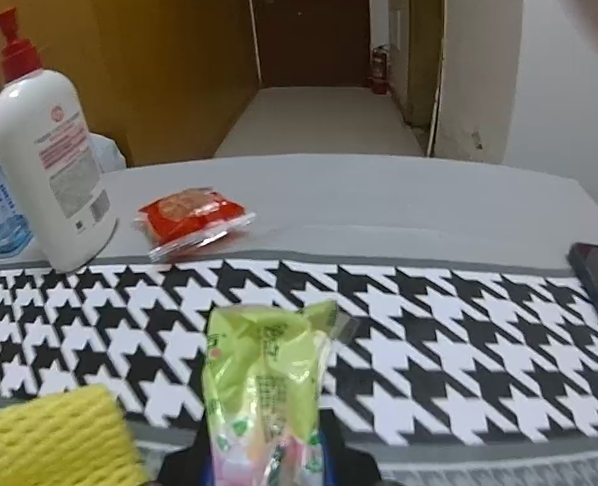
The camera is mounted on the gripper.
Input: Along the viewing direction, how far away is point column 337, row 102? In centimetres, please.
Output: 306.8 cm
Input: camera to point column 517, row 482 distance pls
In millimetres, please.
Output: 122 mm
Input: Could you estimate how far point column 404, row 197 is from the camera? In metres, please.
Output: 0.303 m
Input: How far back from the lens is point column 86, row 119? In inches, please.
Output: 48.2 in
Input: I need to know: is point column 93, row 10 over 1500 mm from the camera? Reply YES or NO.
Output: NO
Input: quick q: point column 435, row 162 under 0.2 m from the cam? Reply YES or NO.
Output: NO
